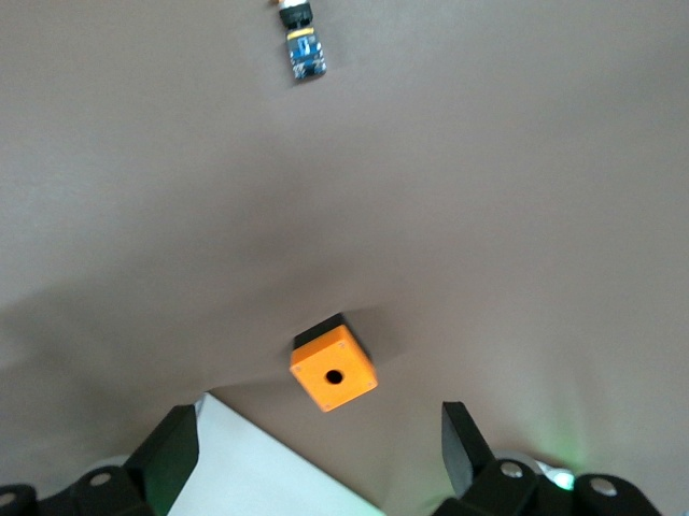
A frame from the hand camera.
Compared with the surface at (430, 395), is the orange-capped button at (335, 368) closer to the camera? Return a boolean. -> true
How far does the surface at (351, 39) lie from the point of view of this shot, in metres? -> Close to 0.402 m.
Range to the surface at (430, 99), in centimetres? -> The surface at (430, 99) sits about 42.7 cm away.
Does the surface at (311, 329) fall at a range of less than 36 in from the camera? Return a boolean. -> true
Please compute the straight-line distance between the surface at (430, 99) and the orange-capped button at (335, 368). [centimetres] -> Roughly 30.7 cm.
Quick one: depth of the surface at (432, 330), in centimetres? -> The depth is 53.2 cm.
